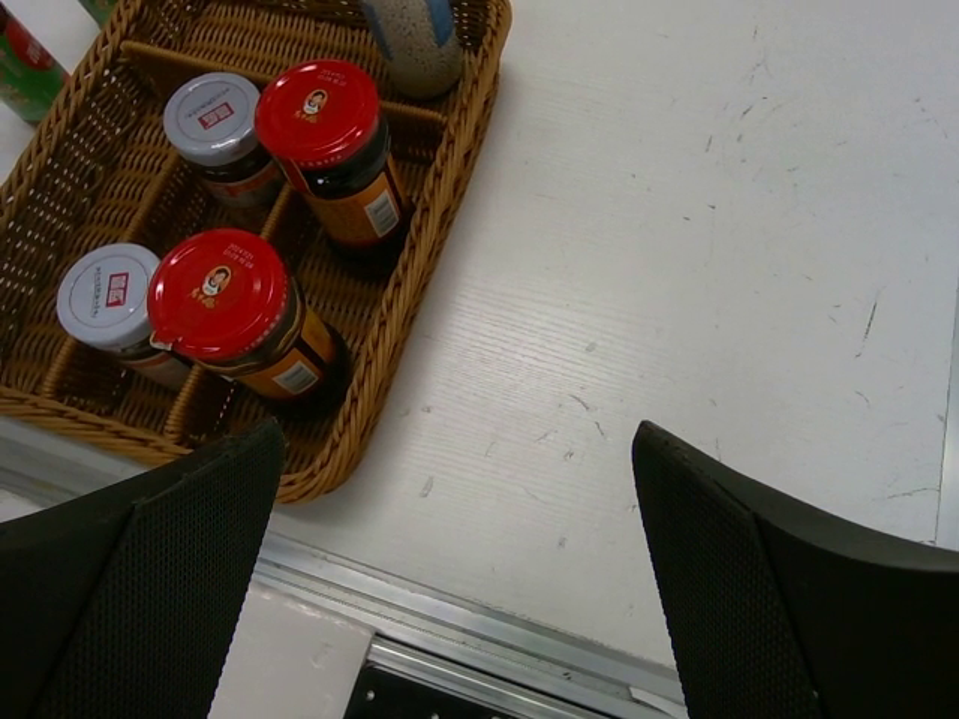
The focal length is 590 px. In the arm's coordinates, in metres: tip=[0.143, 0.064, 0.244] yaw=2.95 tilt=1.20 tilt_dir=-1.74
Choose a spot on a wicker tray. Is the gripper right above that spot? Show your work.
Wicker tray: pixel (98, 180)
Where the gripper would land: (491, 509)
Offset right in the picture ≈ -0.303 m
Offset up in the picture ≈ 0.243 m
Picture right, in the arm's axes = (cos(yaw), sin(yaw)) = (cos(2.95), sin(2.95)) = (-0.982, 0.190)
Picture up, in the arm's axes = (-sin(yaw), cos(yaw)) = (-0.190, -0.982)
Move = offset right × picture right + offset up × picture up = -0.303 × (-0.982, 0.190) + 0.243 × (-0.190, -0.982) = (0.251, -0.296) m
New position = tip + move = (0.143, 0.064) + (0.251, -0.296) = (0.394, -0.232) m
Length of the move = √(0.251² + (-0.296)²) = 0.388 m
Lined up (within 0.02 m)? 0.388 ≥ 0.02, so no
